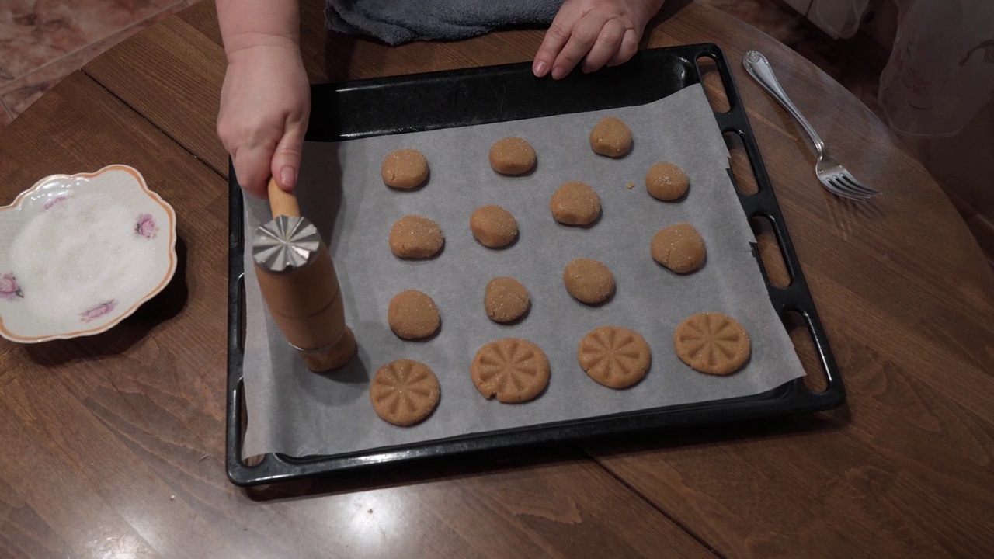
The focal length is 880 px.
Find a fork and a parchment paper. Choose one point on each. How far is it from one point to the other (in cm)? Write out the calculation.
Fork: pixel (824, 162), depth ≈ 72.7 cm
Parchment paper: pixel (530, 261), depth ≈ 69.9 cm
Difference in the image plane ≈ 25.8 cm
Depth difference = 72.7 − 69.9 = 2.8 cm
Distance = √(difference in the image plane² + depth difference²) = √(25.8² + 2.8²) = 26.0 cm
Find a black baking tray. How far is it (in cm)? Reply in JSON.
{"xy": [529, 103], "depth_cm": 76.6}
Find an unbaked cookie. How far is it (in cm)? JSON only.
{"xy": [510, 370], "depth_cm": 62.7}
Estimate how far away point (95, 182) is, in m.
0.696
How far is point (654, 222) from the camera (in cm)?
71.4
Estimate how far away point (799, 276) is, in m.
0.667
